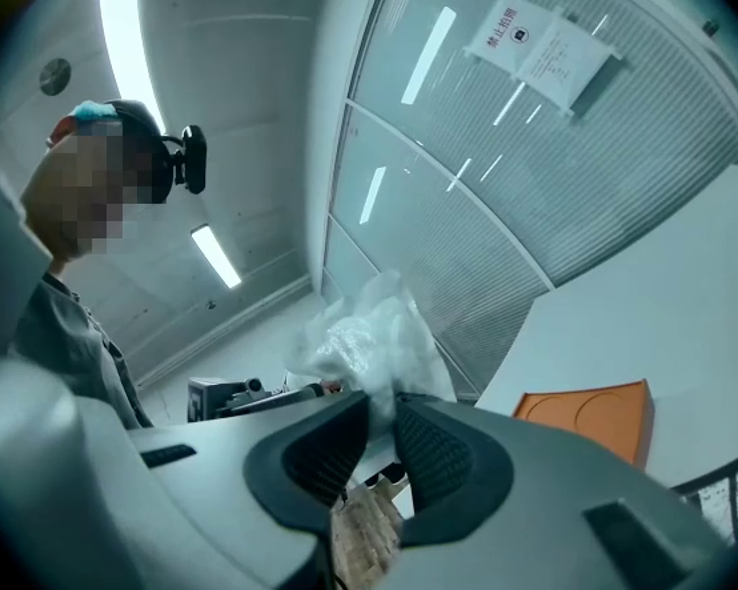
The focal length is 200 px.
camera-to-spot at pixel x=292, y=185 distance (meters) = 2.24
the spot at pixel x=336, y=284 distance from viewpoint (meters) = 2.85
camera depth of the spot at pixel x=426, y=116 (meters) = 0.76
